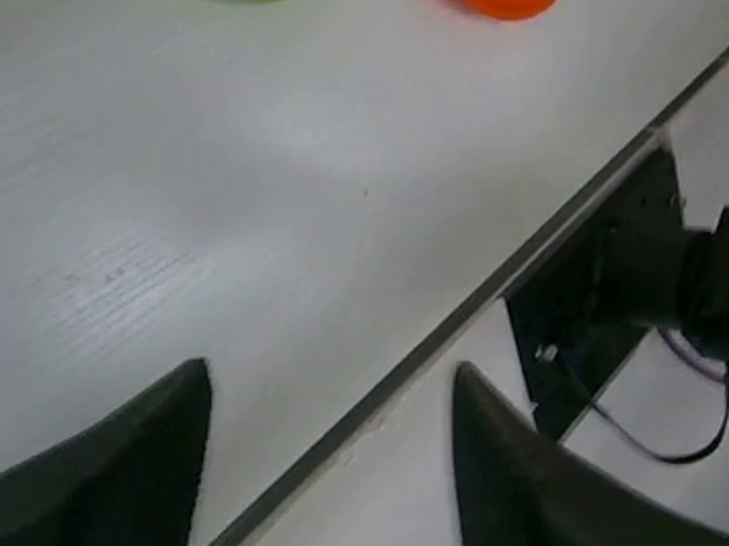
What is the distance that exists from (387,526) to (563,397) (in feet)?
0.496

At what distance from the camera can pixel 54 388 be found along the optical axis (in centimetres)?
26.8

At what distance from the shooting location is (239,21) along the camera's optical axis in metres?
0.302

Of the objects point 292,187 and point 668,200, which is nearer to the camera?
point 292,187

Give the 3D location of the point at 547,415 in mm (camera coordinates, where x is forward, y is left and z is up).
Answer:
(474, -107, -84)

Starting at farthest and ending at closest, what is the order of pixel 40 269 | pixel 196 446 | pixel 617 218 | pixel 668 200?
pixel 668 200, pixel 617 218, pixel 40 269, pixel 196 446

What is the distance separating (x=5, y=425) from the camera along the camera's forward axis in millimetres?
258

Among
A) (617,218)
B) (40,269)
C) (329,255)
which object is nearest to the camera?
(40,269)

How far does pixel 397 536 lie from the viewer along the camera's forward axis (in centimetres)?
39.8

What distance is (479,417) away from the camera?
0.371 ft

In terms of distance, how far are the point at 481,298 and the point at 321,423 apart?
0.121m

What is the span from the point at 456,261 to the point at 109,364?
7.53 inches

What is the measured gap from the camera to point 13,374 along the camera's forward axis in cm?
25.8

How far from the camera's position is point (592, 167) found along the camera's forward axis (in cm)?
49.3

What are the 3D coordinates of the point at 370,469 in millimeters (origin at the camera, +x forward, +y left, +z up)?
(378, -3, -92)

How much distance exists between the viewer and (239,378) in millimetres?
323

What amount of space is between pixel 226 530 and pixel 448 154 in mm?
202

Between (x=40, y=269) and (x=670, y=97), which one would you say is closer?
(x=40, y=269)

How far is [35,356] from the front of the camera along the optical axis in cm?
26.2

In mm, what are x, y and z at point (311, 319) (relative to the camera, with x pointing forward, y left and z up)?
(346, 23, -20)

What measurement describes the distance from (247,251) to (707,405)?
1.618ft

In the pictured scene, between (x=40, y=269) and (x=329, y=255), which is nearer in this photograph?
(x=40, y=269)

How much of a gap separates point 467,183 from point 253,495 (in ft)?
0.606
